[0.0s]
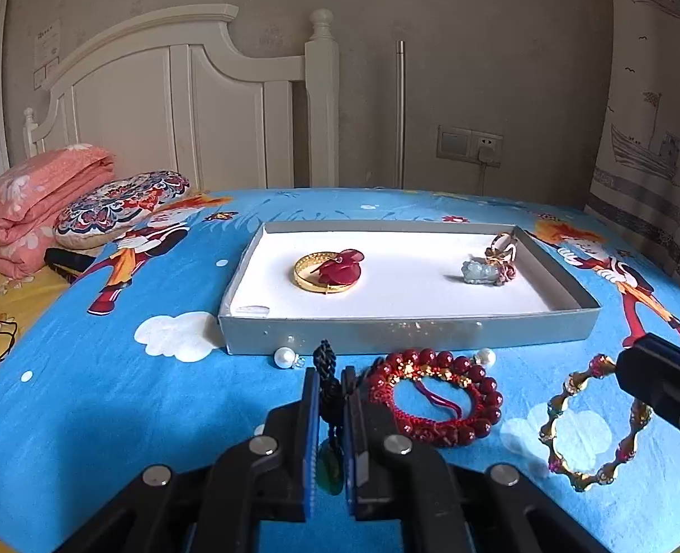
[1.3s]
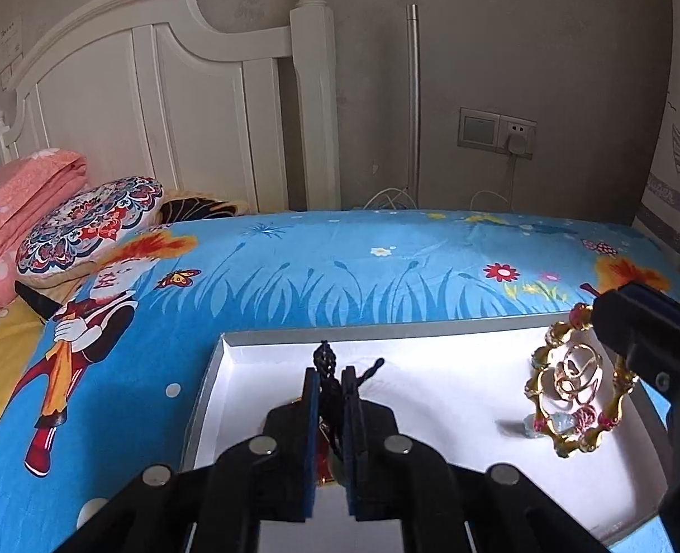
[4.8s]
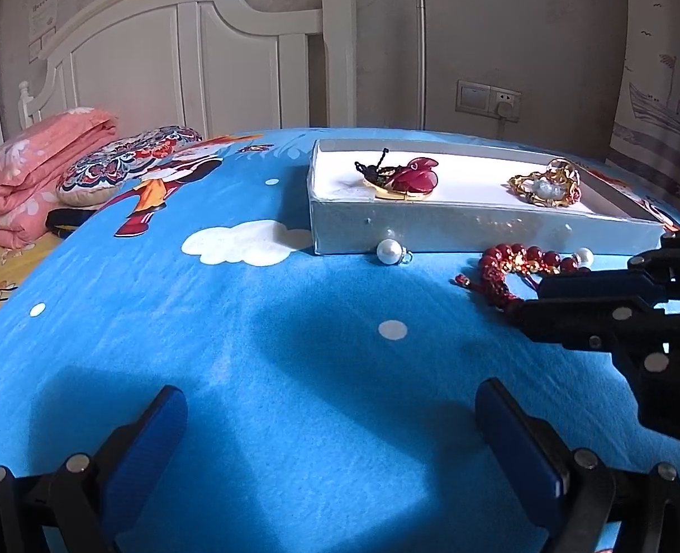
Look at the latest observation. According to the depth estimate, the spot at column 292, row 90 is thirty-three inches from the camera.
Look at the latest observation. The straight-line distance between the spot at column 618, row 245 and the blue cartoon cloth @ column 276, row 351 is ten inches.
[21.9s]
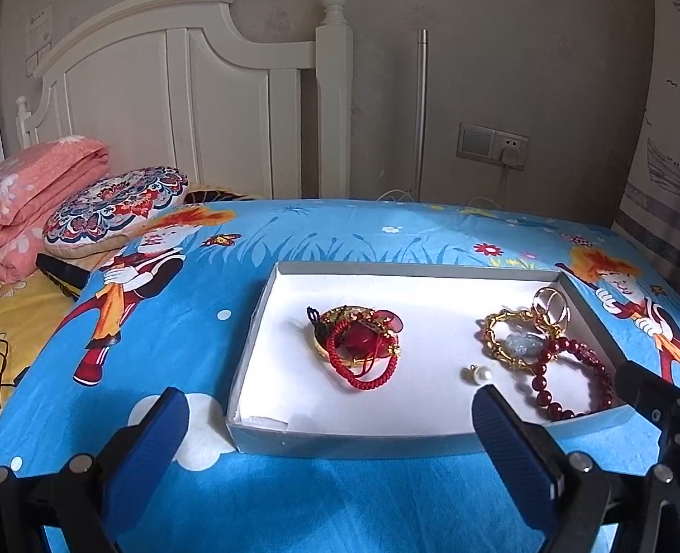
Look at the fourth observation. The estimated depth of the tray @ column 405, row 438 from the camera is seven inches.
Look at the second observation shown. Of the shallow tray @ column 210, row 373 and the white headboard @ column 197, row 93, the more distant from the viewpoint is the white headboard.
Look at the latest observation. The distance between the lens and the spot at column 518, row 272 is twelve inches.
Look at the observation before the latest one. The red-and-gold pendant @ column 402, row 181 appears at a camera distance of ten inches.
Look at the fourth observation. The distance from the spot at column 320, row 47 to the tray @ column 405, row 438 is thirty-one inches.
